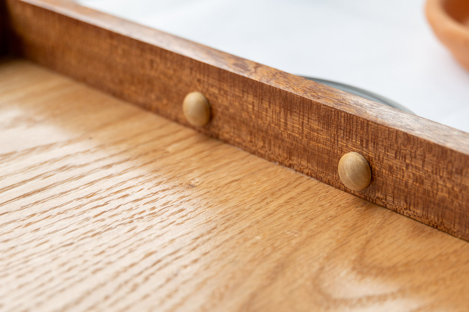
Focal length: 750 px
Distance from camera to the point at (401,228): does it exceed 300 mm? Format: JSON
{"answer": false}
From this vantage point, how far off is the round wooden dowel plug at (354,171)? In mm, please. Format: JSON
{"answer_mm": 219}
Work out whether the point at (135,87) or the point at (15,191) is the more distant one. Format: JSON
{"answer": "point at (135,87)"}
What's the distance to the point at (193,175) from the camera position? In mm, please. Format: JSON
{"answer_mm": 242}
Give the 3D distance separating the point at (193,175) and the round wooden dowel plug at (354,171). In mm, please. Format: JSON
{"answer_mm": 54}
